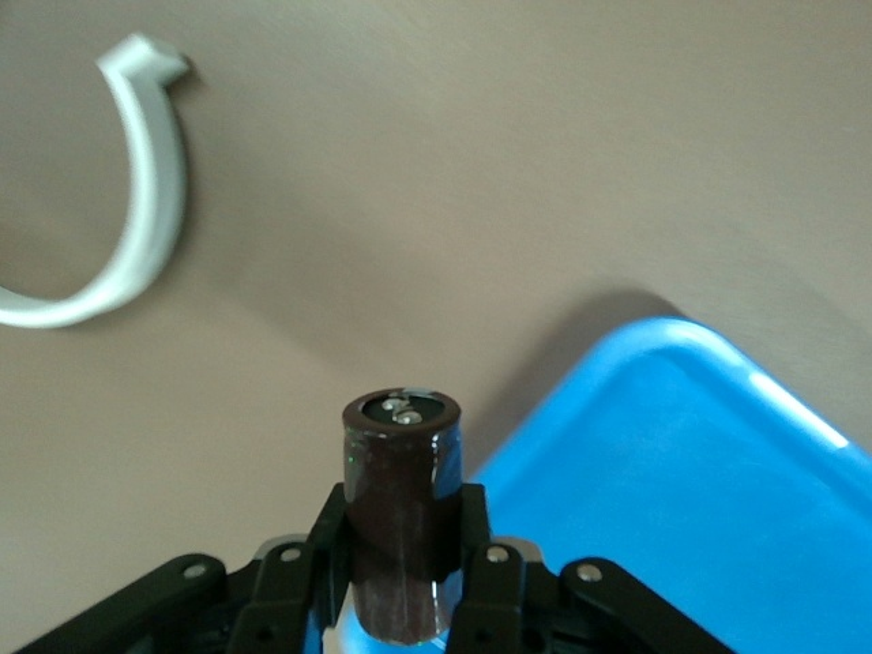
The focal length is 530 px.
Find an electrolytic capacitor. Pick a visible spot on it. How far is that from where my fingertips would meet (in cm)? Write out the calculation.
Where the fingertips would meet: pixel (407, 532), depth ~ 16.4 cm
Electrolytic capacitor: pixel (398, 523), depth ~ 12.9 cm
Ahead = object depth - fingertip depth = 12.9 - 16.4 = -3.5 cm
Right of the fingertips ~ 0.0 cm
Down from the fingertips ~ -1.6 cm
Distance = sqrt(ahead**2 + right**2 + down**2) = sqrt((-3.5)**2 + 0.0**2 + (-1.6)**2) = 3.8 cm
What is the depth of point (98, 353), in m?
0.293
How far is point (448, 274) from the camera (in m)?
0.259
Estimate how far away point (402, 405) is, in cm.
14.0
